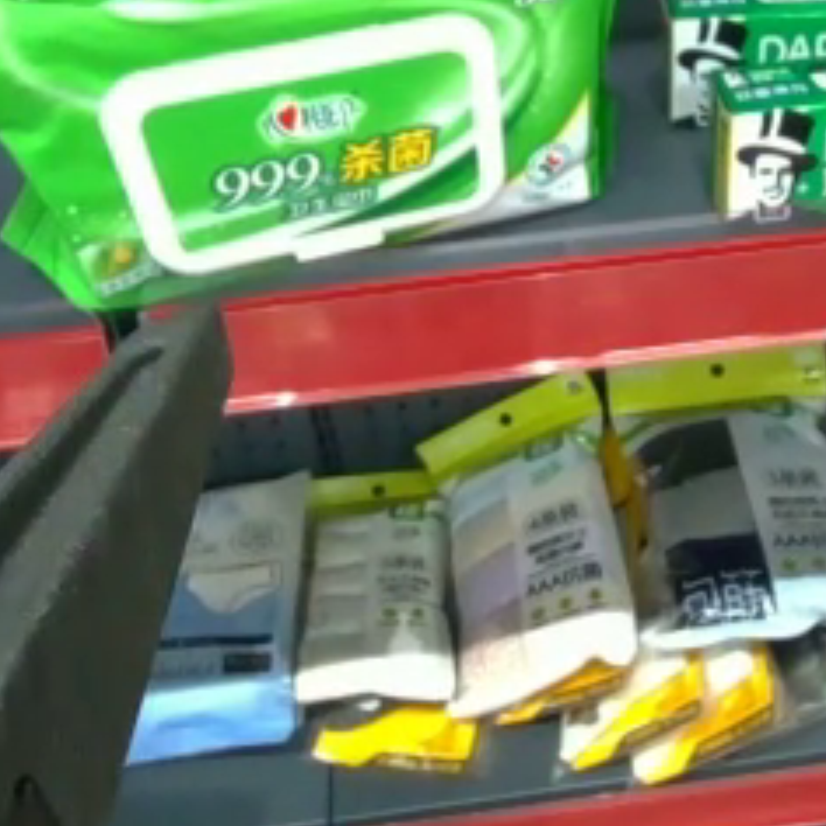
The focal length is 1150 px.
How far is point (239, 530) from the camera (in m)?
0.79
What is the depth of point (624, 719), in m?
0.73
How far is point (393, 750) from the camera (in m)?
0.73
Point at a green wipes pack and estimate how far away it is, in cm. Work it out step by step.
Location: (292, 85)
Edge pixels: (0, 140), (606, 30)
Span in the image = √((606 - 0)² + (140 - 30)²) = 616 px
Actual span ≈ 18.9 cm
Distance = focal length × actual span / span in the image = 1150 × 18.9 / 616 = 35.3 cm
